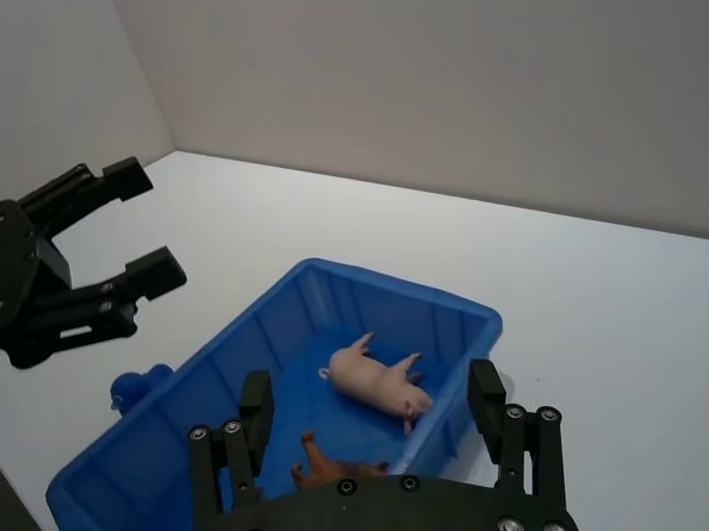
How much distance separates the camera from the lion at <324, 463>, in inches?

Around 11.3 in.

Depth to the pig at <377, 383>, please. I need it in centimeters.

33.0 cm from the camera.

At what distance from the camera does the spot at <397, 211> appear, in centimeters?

The depth is 56.8 cm.

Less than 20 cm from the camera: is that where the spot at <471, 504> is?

yes

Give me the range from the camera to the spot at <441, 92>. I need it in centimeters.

Somewhere near 50.5 cm.

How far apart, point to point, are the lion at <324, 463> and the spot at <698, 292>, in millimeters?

Somewhere around 323 mm.

